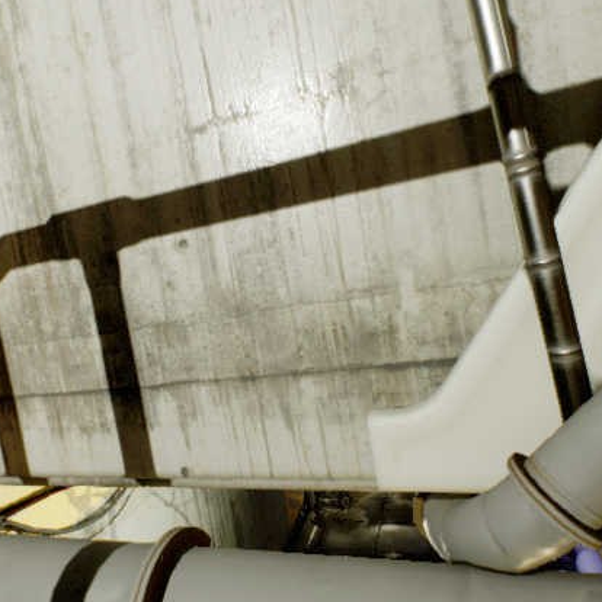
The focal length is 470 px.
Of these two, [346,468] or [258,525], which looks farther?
[258,525]

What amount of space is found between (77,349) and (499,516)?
1973 mm

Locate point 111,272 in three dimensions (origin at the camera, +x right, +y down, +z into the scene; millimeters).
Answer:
(-924, -135, 2178)

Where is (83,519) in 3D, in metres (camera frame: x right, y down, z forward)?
(-2.94, 2.96, 5.96)

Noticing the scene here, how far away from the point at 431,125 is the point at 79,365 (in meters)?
1.95

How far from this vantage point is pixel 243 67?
1903 mm

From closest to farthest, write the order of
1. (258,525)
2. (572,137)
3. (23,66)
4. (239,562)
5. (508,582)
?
(508,582) < (572,137) < (239,562) < (23,66) < (258,525)

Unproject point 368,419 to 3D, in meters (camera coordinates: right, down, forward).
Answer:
(0.25, 0.46, 1.82)

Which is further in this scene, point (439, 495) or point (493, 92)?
point (439, 495)

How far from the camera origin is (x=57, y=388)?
7.70 ft

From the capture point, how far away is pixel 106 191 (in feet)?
7.01

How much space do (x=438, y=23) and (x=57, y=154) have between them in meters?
1.76

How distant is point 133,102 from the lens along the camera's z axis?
2051 millimetres

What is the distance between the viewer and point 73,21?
2.09m

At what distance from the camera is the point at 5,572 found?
6.37 ft

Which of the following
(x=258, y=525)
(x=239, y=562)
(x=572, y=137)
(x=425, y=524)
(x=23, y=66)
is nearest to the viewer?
(x=572, y=137)

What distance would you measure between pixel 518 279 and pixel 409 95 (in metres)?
0.76

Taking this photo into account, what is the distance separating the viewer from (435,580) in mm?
1551

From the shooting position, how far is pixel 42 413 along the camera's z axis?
2394 mm

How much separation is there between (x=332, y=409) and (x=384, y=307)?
48 cm

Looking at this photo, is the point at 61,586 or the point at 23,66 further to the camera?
the point at 23,66

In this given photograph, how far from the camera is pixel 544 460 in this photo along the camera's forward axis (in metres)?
1.48

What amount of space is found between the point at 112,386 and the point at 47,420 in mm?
508
